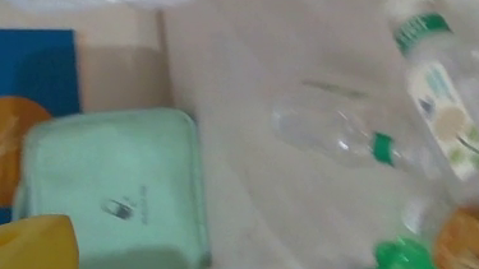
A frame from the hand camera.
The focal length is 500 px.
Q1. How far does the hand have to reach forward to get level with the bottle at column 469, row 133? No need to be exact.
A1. 19 cm forward.

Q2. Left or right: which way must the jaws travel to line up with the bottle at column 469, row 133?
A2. Right, I think.

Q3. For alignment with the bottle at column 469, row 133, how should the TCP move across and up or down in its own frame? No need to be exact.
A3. Go 11 cm right and 10 cm down.

